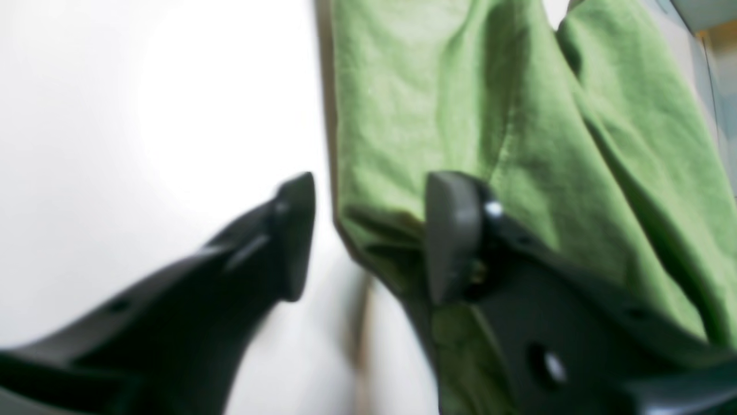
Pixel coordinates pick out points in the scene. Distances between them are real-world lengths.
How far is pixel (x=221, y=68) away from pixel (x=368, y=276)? 10.8 centimeters
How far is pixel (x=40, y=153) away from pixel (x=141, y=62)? 4.6 centimeters
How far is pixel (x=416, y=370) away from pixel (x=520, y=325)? 9.2 centimeters
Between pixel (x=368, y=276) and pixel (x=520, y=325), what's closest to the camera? pixel (x=520, y=325)
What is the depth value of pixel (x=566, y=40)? 24.1 centimeters
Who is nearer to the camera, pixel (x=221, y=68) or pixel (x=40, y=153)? pixel (x=40, y=153)
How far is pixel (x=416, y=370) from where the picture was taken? 15.3 centimeters
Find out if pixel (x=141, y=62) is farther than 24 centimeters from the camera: no
